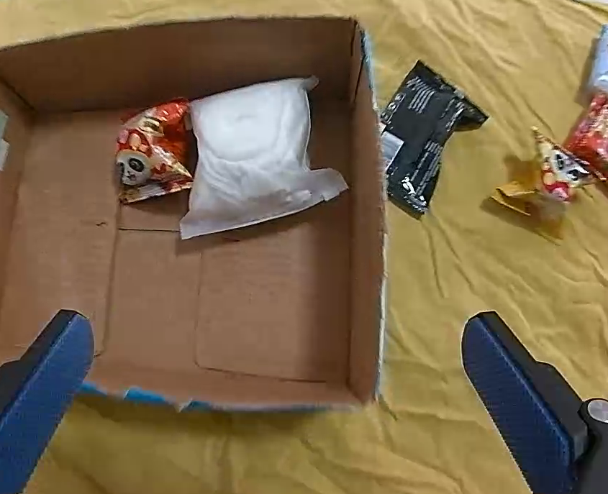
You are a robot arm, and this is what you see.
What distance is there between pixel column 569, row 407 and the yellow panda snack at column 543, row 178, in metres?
Approx. 0.288 m

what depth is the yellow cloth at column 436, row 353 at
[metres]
Approx. 0.325 m

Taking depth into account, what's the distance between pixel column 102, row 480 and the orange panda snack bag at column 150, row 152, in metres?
Approx. 0.275 m

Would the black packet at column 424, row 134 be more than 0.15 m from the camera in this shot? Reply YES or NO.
YES

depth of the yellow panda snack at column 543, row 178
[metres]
Approx. 0.313 m

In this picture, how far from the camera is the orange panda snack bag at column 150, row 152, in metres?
Approx. 0.311 m

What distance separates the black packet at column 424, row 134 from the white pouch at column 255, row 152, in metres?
Approx. 0.148 m

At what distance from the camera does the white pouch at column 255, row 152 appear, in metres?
Approx. 0.298 m

